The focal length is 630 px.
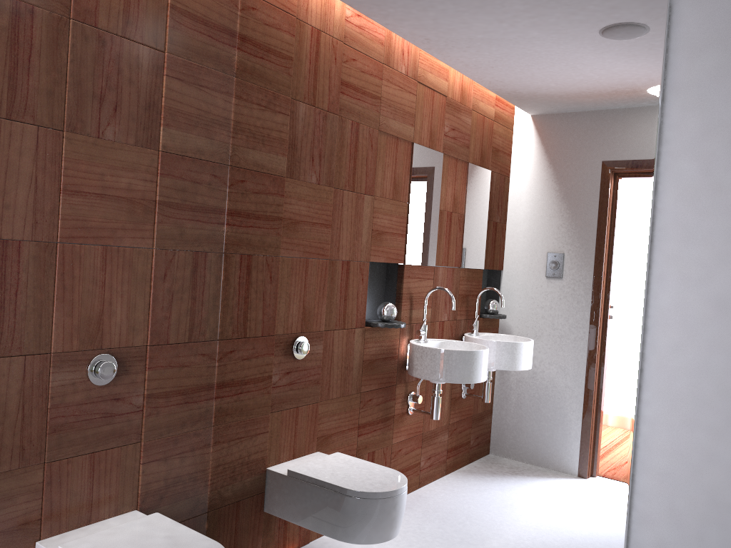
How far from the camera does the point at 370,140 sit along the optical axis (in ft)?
6.32

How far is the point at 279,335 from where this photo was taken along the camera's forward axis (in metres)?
2.13

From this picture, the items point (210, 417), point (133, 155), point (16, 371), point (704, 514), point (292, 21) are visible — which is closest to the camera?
point (704, 514)

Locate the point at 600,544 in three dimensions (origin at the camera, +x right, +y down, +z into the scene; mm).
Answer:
(558, 645, 1506)

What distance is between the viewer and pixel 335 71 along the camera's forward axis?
2012 mm

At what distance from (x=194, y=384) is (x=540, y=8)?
1.62m

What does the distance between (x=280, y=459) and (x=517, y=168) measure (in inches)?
47.8

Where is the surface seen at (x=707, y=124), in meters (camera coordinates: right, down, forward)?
(0.76, -0.33, 1.41)

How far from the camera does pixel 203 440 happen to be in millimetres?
2279

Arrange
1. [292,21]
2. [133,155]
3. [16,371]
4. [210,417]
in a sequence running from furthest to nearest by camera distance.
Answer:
[210,417] → [292,21] → [133,155] → [16,371]

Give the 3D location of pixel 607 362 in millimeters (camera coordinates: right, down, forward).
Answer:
(576, 210, 1505)

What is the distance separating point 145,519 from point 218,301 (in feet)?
2.47

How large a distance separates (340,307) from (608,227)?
835mm

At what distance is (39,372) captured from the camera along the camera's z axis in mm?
1792

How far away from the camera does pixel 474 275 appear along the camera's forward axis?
1.71 metres

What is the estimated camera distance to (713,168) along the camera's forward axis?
140 cm

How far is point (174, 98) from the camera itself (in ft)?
6.82

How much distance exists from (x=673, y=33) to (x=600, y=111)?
23 centimetres

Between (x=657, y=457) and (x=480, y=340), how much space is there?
1.64 ft

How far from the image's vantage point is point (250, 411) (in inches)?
86.6

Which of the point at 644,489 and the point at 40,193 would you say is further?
the point at 40,193

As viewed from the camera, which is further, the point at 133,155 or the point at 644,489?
the point at 133,155

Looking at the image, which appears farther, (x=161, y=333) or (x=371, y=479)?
(x=161, y=333)
